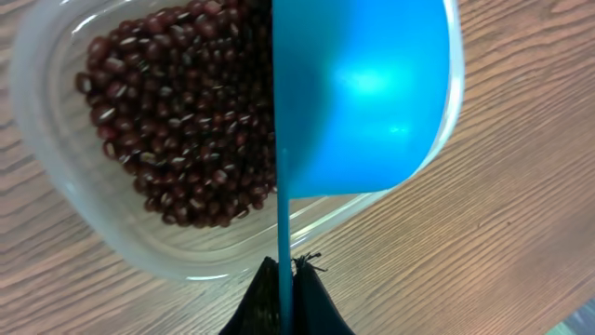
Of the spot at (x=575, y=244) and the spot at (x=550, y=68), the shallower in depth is the spot at (x=550, y=68).
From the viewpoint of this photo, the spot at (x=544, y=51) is 9.8 in away.
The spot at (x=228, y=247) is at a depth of 8.0 in.
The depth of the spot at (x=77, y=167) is 6.2 in.
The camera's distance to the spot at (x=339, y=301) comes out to 10.1 in.
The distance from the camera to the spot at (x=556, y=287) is 15.1 in.
